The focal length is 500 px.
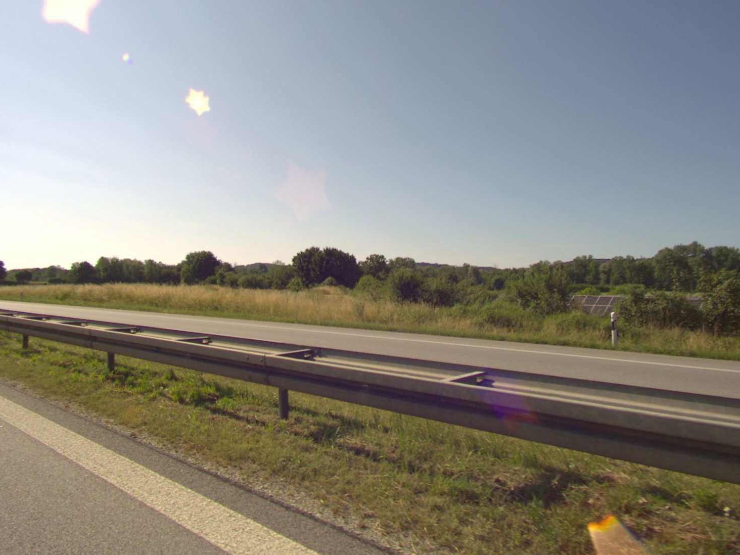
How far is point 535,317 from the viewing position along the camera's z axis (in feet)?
81.3

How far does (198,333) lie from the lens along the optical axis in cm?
1508

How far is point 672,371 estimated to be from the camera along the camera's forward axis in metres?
9.66

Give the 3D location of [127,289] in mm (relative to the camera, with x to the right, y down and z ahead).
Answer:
(-21291, 1068, 43065)

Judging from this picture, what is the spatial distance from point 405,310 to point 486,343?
11.4m

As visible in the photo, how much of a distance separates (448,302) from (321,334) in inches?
581

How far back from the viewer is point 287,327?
759 inches

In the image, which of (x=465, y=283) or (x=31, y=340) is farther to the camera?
(x=465, y=283)

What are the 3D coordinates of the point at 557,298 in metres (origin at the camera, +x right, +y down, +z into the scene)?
(9.32, 1.04, 25.87)

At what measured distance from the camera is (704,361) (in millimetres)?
11273

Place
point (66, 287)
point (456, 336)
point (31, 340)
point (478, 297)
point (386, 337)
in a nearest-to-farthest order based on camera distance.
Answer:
1. point (31, 340)
2. point (386, 337)
3. point (456, 336)
4. point (478, 297)
5. point (66, 287)

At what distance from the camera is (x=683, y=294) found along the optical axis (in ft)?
72.5

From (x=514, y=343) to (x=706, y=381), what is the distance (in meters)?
6.26

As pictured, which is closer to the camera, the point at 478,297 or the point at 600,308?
the point at 600,308

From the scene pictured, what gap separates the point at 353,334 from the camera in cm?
1657

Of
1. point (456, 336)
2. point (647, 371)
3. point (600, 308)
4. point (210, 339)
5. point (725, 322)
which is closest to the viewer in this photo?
point (647, 371)

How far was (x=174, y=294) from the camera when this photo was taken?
36.4 m

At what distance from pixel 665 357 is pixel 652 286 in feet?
40.2

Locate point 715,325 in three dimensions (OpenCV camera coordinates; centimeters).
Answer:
(1431, 193, 2193)

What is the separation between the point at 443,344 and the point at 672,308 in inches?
562

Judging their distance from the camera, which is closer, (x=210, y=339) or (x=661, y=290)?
(x=210, y=339)

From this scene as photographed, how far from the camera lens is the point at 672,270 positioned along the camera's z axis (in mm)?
22709

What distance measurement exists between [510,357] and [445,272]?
753 inches
